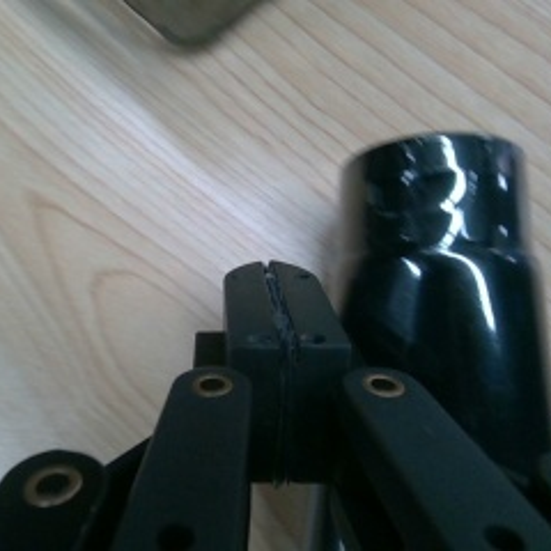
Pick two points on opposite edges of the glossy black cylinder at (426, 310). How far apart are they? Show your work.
True size ≈ 3.5 cm
Edges: (346, 321), (541, 295)
Size in pixels = √((541 − 346)² + (321 − 295)²) = 197 px
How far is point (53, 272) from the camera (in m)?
0.132
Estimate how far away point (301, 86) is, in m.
0.144
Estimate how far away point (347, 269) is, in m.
0.086
